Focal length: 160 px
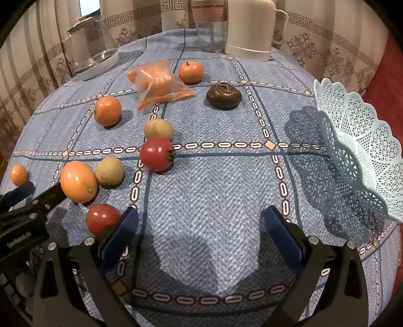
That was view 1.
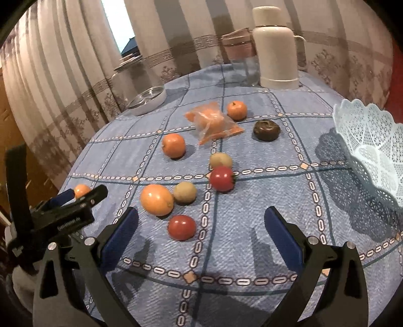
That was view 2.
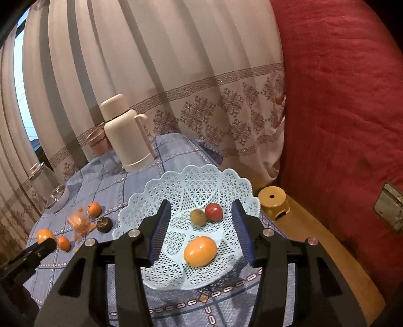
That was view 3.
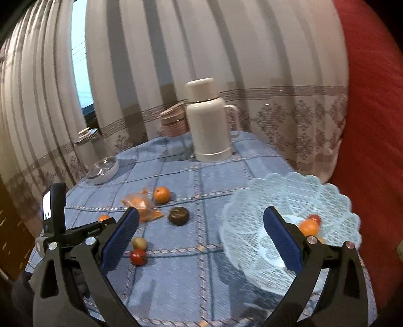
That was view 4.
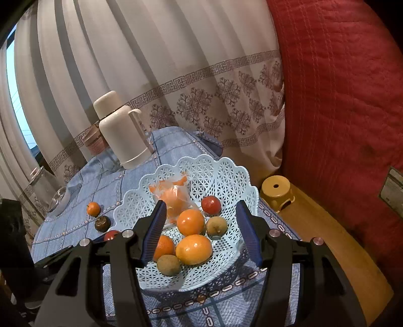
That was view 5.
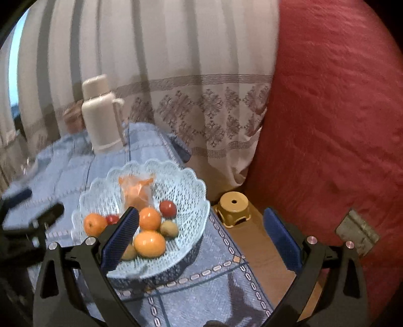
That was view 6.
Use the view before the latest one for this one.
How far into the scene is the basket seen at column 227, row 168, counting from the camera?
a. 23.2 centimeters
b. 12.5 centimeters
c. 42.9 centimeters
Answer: a.
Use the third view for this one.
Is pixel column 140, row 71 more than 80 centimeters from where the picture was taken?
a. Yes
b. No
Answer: b.
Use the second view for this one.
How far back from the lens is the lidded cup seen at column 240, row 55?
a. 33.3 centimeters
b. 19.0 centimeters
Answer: a.
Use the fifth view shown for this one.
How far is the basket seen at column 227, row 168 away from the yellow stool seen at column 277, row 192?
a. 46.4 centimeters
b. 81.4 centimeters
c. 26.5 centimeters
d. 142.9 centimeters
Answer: b.
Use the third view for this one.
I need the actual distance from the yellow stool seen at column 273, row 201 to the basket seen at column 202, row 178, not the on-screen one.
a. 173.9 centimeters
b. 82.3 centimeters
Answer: b.
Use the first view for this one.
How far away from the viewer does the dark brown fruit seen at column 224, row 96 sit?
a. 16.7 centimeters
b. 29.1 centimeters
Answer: a.
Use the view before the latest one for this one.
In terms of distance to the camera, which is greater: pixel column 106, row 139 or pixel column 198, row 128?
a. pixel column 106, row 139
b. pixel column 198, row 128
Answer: b.
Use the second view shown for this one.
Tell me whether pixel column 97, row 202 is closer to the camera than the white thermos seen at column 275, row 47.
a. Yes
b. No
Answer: a.
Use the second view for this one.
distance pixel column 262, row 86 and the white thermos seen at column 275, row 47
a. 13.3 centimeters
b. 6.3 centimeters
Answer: a.
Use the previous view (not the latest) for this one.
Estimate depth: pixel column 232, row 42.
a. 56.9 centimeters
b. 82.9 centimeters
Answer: a.
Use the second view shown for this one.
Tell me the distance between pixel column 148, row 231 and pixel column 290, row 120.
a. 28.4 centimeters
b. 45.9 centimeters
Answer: a.
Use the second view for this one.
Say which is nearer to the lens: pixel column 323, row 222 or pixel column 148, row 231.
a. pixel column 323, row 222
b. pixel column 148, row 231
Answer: a.
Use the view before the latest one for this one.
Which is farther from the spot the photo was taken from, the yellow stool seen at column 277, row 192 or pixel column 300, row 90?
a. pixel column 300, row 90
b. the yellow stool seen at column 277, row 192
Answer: b.
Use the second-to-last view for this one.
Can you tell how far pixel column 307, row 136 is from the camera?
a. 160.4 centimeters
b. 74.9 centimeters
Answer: b.
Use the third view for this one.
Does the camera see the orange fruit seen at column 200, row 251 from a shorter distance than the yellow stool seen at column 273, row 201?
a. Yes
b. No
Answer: a.
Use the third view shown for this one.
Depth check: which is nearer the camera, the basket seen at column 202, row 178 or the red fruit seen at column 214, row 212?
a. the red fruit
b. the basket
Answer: a.
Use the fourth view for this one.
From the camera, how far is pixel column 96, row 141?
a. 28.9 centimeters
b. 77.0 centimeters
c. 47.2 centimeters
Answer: c.
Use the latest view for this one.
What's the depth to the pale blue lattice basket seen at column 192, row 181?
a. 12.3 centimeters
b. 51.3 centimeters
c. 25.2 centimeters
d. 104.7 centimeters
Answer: c.
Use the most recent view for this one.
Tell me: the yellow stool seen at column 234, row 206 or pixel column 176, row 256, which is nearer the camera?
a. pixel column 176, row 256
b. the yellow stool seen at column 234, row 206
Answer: a.
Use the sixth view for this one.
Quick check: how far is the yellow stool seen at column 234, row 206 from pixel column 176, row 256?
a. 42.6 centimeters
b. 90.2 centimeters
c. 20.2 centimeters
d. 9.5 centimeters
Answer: b.
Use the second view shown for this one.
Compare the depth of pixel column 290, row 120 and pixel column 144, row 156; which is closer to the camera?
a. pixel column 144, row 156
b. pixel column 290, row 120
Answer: b.
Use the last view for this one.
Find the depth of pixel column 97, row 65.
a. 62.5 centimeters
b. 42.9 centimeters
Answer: b.
